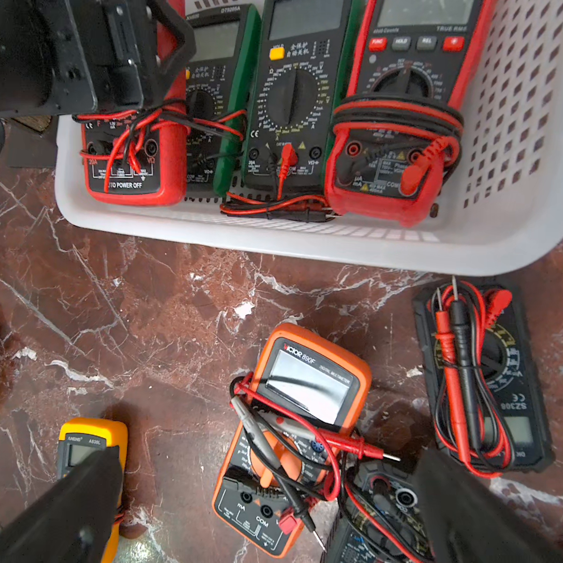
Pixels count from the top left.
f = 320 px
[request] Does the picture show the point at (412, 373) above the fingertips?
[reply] Yes.
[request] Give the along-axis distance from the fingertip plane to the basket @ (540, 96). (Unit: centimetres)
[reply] Around 12.4 cm to go.
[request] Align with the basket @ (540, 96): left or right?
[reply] I'm going with right.
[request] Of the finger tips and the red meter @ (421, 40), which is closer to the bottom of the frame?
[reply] The finger tips are nearer the bottom of the frame than the red meter @ (421, 40).
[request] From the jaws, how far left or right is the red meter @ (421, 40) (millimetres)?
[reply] Around 99 mm to the right.
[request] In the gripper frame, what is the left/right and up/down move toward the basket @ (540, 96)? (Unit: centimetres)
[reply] To center the basket @ (540, 96) on the tool axis, the gripper moves 14.0 cm to the right and 9.5 cm up.
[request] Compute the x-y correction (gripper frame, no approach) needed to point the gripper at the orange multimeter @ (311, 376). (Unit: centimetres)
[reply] Go 3.3 cm to the right and 7.4 cm down.
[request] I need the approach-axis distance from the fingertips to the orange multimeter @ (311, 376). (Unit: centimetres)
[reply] Something like 11.8 cm.
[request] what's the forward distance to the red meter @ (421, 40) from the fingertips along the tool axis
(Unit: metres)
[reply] Still 0.187 m.
